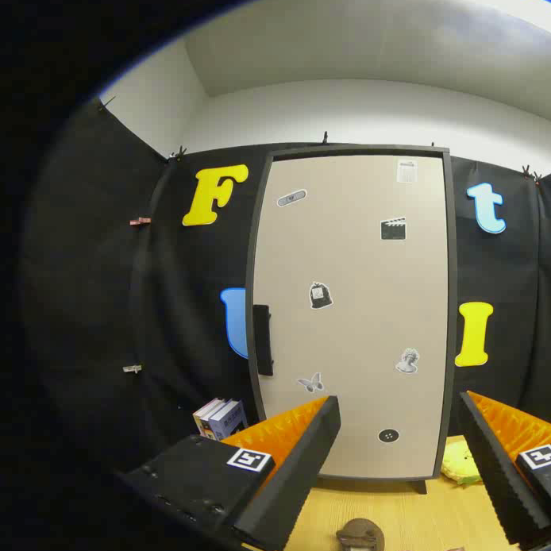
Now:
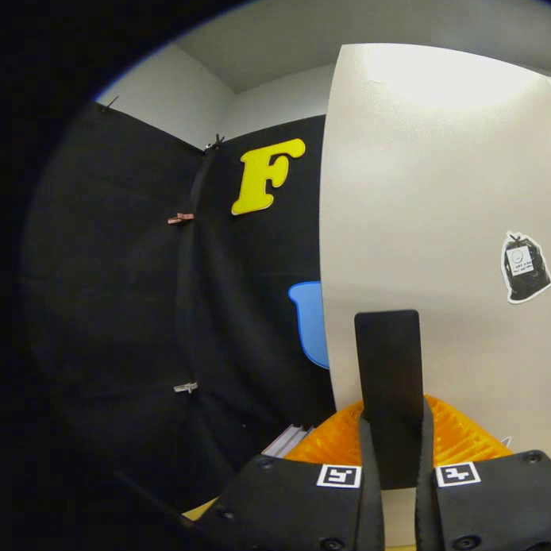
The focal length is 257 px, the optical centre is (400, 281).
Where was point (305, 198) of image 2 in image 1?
[241, 221]
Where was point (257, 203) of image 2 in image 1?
[203, 218]
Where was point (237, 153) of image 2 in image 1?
[194, 169]
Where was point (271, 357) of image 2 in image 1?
[201, 346]
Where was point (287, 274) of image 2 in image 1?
[220, 279]
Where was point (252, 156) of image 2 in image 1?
[206, 174]
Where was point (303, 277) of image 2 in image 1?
[232, 284]
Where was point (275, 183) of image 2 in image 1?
[220, 203]
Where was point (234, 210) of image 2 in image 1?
[184, 222]
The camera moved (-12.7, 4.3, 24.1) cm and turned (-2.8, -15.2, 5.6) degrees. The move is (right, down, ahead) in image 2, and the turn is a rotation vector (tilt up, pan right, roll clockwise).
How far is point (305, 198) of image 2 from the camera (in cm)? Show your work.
Match in image 1: (241, 221)
Lens distortion: too large to triangulate
Estimated depth ≈ 79.4 cm
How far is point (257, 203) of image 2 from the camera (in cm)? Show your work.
Match in image 1: (203, 218)
Lens distortion: too large to triangulate
Estimated depth ≈ 79.6 cm
